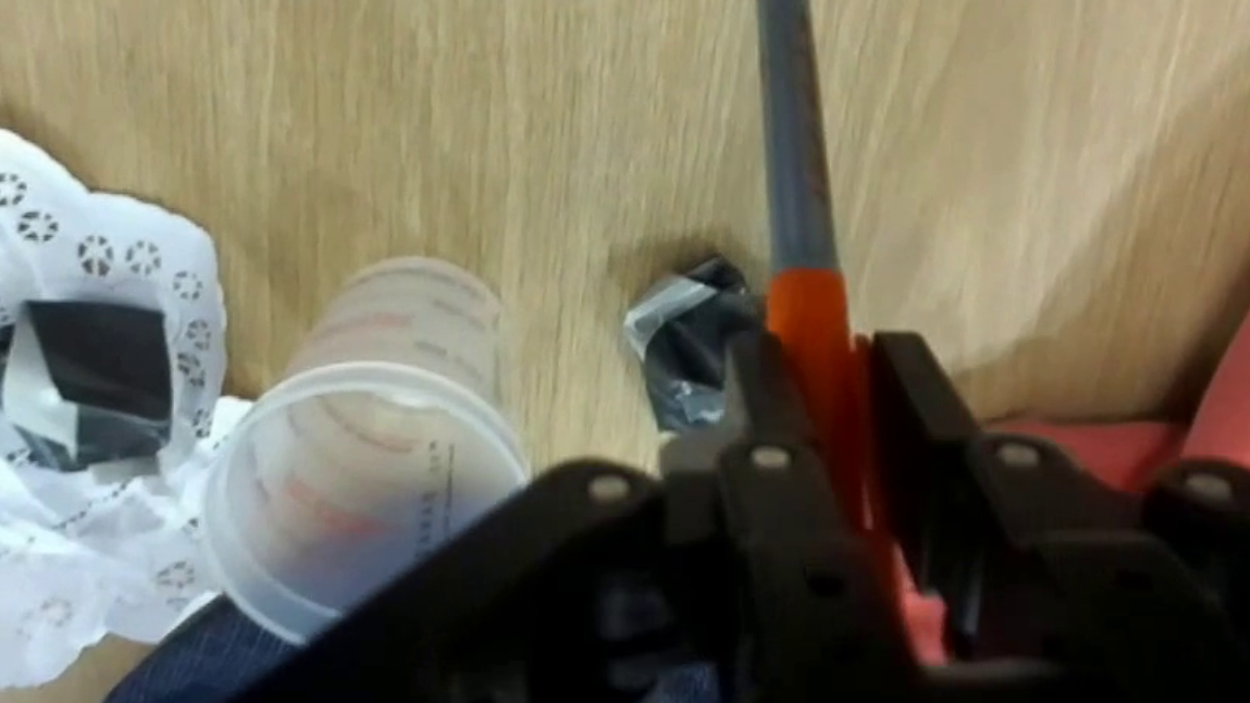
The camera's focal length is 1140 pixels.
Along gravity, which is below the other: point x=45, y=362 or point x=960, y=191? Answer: Point x=960, y=191 is lower.
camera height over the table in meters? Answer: It's 0.367 metres up.
